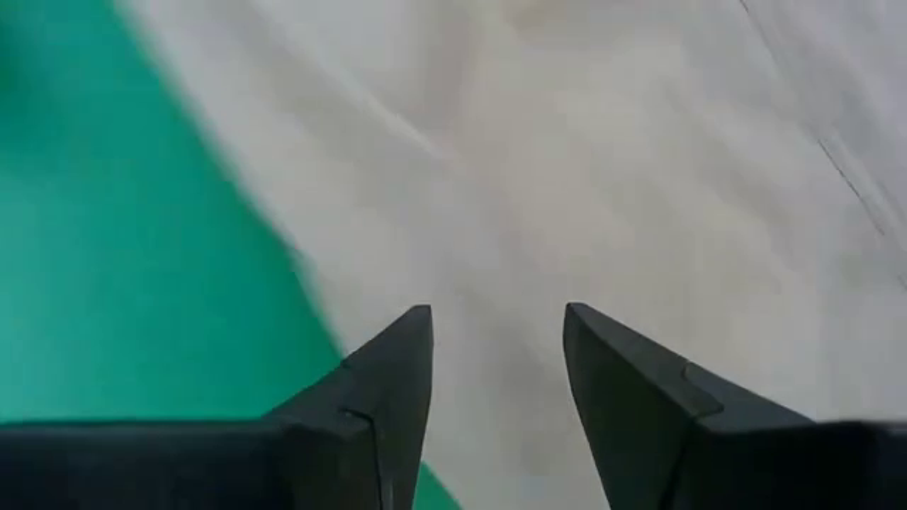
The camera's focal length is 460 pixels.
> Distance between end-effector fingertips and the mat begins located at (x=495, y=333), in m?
0.070 meters
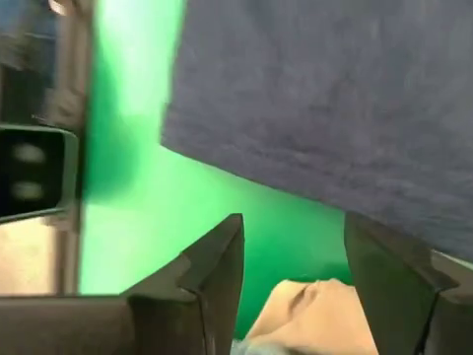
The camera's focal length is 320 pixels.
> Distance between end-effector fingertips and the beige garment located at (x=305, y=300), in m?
0.046 meters
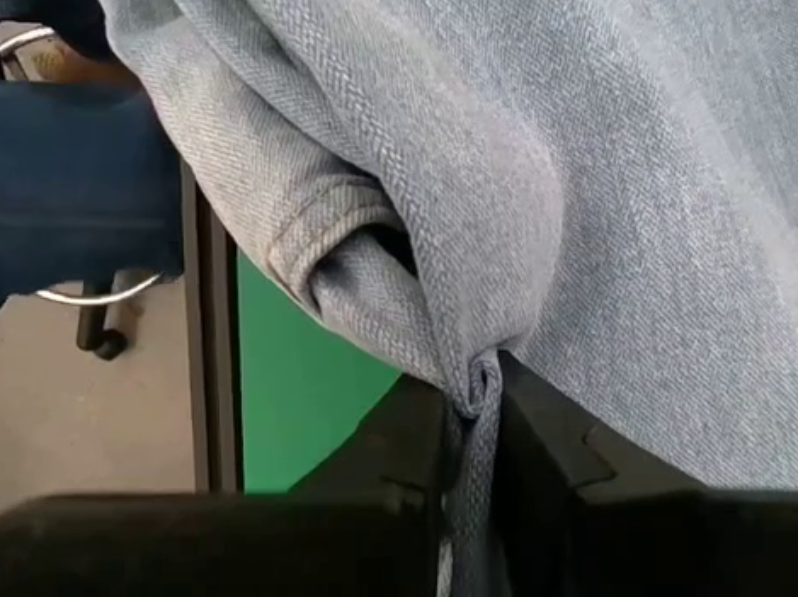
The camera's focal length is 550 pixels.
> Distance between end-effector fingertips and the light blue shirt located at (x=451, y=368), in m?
0.022 meters
